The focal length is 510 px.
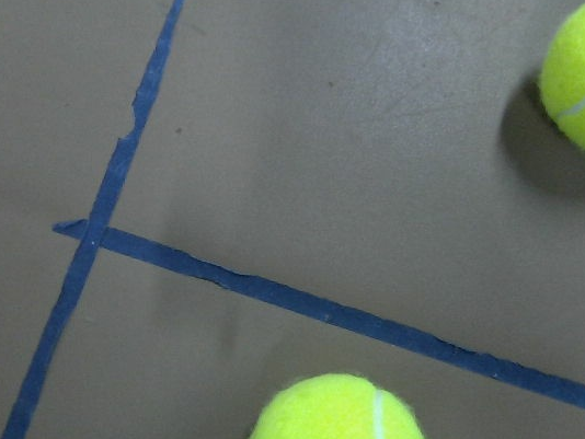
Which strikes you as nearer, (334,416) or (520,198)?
(334,416)

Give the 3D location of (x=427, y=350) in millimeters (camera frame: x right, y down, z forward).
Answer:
(60, 59, 226)

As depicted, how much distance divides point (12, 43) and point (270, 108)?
13.0cm

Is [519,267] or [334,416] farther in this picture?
[519,267]

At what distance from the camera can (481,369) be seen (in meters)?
0.224

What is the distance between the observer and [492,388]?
22.3cm

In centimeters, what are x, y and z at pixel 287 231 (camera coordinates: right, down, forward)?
(-0.2, 0.6, 23.3)

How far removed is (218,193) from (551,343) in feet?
0.542

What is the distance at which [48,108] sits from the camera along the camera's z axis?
0.243 metres

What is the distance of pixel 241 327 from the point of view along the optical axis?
22.9cm

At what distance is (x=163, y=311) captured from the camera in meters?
0.231

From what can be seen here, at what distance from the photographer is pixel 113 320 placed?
0.231 meters

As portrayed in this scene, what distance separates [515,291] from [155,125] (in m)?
0.183

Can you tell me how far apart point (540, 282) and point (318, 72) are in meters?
0.142

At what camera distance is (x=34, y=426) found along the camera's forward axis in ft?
0.746

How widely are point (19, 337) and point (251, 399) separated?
0.108 metres

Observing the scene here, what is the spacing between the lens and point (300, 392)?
0.186 m

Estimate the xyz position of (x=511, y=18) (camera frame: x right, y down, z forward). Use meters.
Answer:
(0.106, -0.098, 0.241)

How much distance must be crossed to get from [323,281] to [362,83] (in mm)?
96

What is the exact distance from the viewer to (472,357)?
225mm
